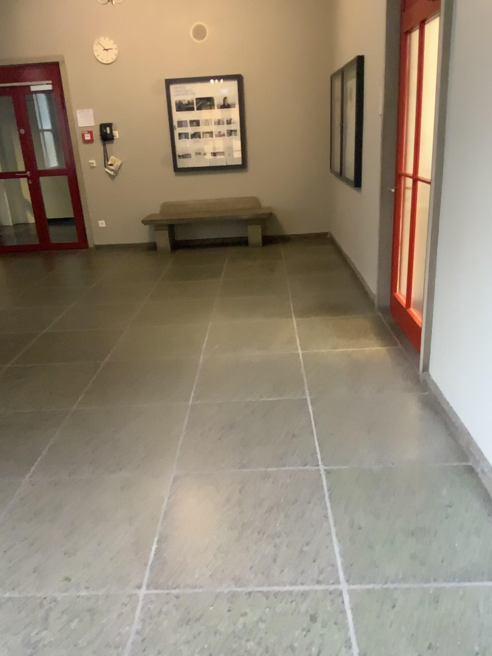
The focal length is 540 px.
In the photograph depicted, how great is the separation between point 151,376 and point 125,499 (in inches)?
49.0

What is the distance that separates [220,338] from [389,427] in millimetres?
1662

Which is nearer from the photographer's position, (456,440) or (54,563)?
(54,563)

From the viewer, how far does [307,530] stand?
2.09m

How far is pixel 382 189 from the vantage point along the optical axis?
402cm

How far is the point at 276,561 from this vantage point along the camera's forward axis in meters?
1.95

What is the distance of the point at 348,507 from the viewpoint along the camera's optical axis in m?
2.21

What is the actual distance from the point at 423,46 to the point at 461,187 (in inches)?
46.9

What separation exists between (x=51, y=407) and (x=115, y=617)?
166 centimetres

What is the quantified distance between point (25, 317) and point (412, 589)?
4.01 meters

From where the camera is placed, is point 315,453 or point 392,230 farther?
point 392,230

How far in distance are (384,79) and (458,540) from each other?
326 cm

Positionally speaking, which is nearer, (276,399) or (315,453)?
(315,453)

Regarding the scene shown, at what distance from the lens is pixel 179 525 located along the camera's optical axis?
2.17 m

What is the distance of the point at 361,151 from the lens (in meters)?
4.64

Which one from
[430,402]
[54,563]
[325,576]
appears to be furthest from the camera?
[430,402]

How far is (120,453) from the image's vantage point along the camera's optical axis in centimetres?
269

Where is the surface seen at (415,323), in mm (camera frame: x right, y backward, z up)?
(1075, -3416, -13)

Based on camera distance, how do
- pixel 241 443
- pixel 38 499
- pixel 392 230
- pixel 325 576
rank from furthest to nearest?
pixel 392 230 → pixel 241 443 → pixel 38 499 → pixel 325 576

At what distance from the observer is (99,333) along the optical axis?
14.2 feet

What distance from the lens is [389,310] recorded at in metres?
3.97

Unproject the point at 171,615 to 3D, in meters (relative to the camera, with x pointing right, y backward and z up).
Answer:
(-0.24, -1.76, -0.96)

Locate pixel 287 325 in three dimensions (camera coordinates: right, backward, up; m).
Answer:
(0.33, -4.23, -0.04)
